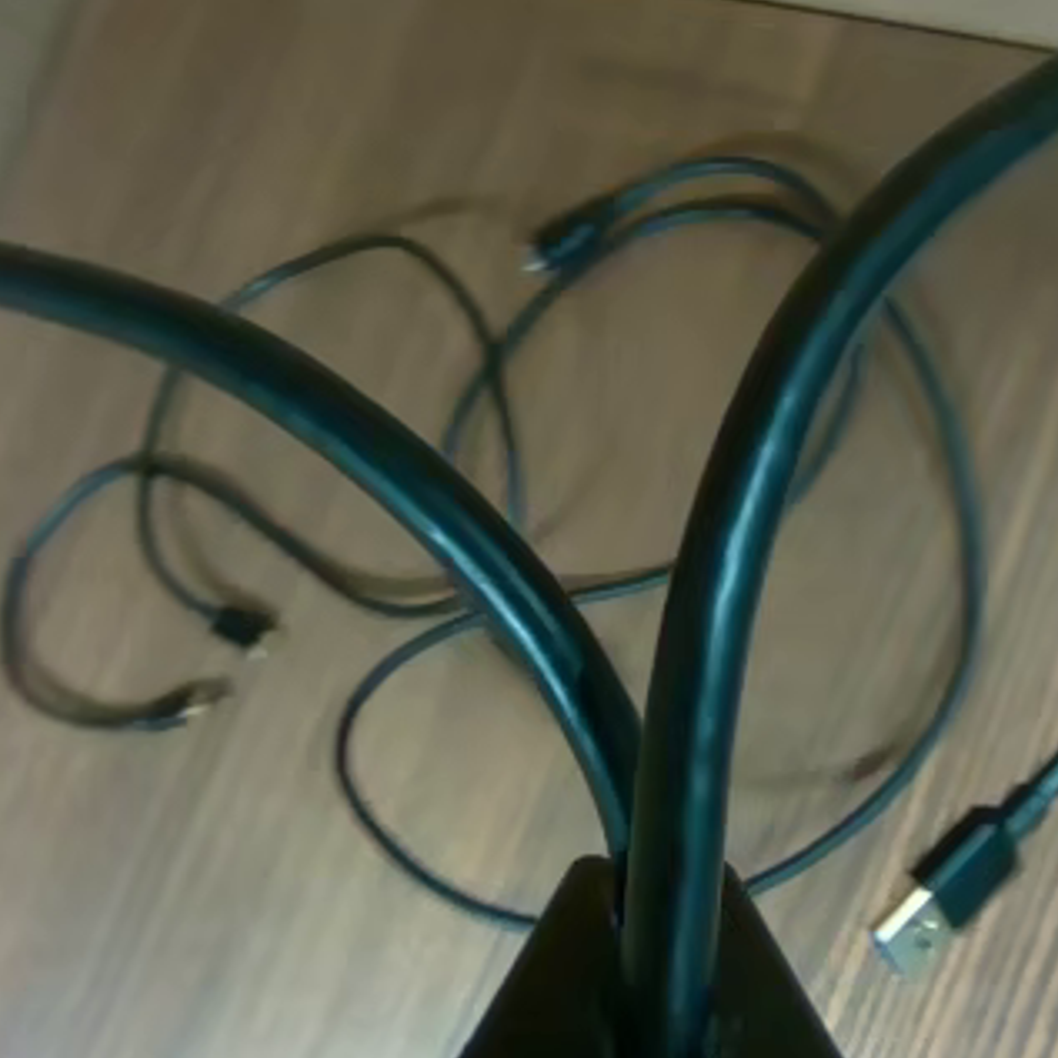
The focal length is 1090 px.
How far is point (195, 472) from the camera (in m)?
0.467
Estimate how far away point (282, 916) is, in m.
0.421
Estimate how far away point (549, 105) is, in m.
0.439
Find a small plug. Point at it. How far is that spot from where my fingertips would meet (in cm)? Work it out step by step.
Where the fingertips would meet: at (654, 912), depth ≈ 9.5 cm
Small plug: at (959, 872), depth ≈ 34.5 cm
Forward = object depth - fingertip depth = 34.5 - 9.5 = 25.0 cm
Right of the fingertips ≈ 9.7 cm
Down from the fingertips ≈ 8.0 cm
Distance = sqrt(forward^2 + right^2 + down^2) = sqrt(25.0^2 + 9.7^2 + 8.0^2) = 28.0 cm
